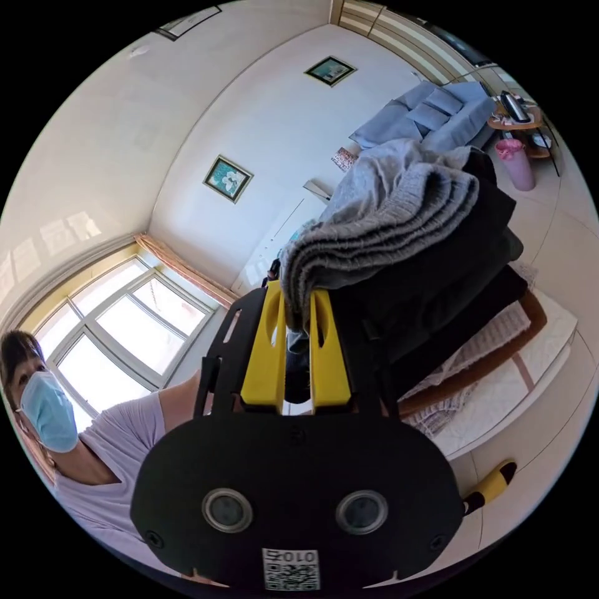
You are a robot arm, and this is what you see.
Taking depth into account, the spot at pixel [326, 400] and the spot at pixel [250, 261] are 9 ft apart.
The estimated depth of the spot at pixel [274, 211] from the camera is 7 ft.
From the lens, the spot at pixel [168, 269] is about 8 ft away.
By my estimate, the spot at pixel [250, 261] is 8 ft from the camera.
